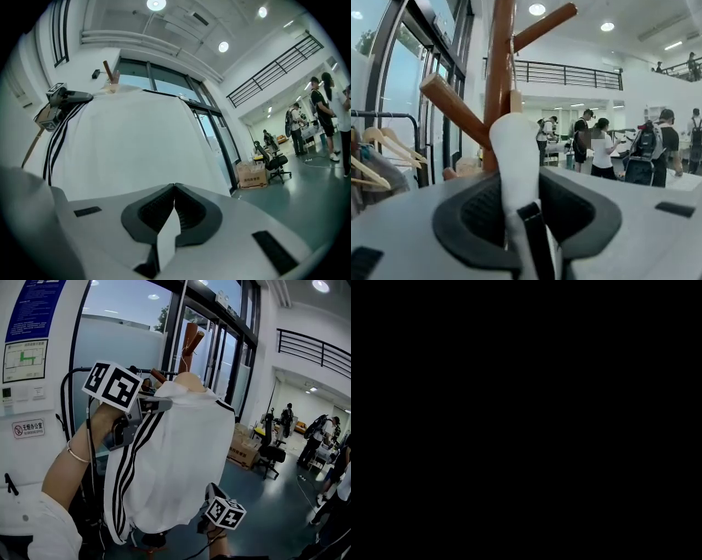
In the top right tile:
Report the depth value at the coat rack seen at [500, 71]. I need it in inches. 5.3 in.
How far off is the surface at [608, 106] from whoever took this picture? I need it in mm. 5266 mm.
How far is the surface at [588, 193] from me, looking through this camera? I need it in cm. 7.5 cm.
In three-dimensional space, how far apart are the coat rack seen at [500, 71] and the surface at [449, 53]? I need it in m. 2.320 m.
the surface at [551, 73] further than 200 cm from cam Yep.
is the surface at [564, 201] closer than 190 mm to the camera Yep.
